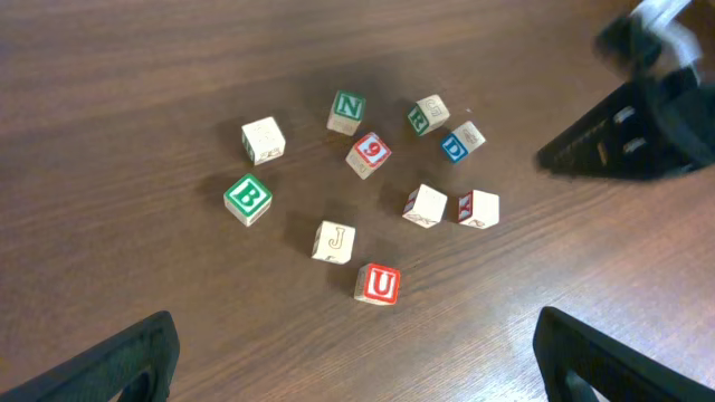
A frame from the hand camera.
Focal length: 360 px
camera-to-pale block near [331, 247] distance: 317 millimetres
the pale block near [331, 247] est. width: 32 millimetres
